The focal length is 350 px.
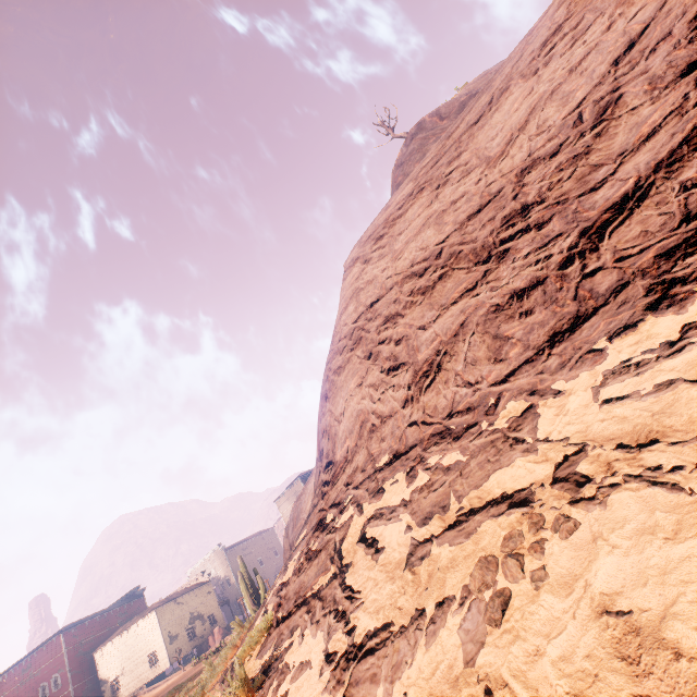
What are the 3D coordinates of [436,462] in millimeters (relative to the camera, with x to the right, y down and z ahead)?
(1009, 1310, 4012)

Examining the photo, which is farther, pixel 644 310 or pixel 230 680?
pixel 230 680

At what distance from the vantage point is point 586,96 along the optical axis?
18.9 feet

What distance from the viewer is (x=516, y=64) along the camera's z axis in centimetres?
895

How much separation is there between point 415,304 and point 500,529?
5.24 meters

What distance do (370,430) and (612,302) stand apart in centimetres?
432

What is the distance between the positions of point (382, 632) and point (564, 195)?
5666 mm

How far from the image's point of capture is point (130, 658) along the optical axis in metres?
41.3

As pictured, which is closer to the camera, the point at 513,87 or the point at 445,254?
the point at 445,254

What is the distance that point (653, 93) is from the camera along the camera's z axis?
4.45 meters

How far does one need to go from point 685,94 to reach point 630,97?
1.05m

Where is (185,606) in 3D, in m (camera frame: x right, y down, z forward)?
(-21.30, 33.70, 45.59)

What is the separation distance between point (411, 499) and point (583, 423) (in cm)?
199

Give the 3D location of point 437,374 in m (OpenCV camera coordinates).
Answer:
(1.36, 0.39, 5.32)

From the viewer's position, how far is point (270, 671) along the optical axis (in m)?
3.73

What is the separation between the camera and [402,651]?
220 centimetres

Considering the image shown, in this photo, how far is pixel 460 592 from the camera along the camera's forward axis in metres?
2.16

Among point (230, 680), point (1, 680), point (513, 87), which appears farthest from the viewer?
point (1, 680)

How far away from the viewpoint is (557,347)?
3.56 meters

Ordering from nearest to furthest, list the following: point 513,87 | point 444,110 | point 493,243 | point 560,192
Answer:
1. point 560,192
2. point 493,243
3. point 513,87
4. point 444,110

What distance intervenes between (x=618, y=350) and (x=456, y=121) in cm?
1186

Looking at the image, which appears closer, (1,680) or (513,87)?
(513,87)

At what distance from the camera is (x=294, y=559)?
20.2 feet
